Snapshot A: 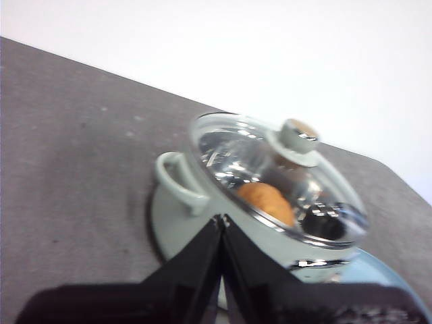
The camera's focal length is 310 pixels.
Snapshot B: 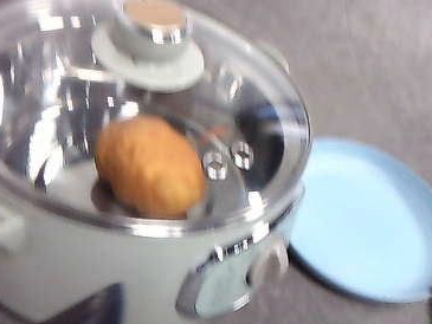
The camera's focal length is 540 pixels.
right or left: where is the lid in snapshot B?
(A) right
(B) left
B
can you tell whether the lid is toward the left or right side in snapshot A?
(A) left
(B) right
B
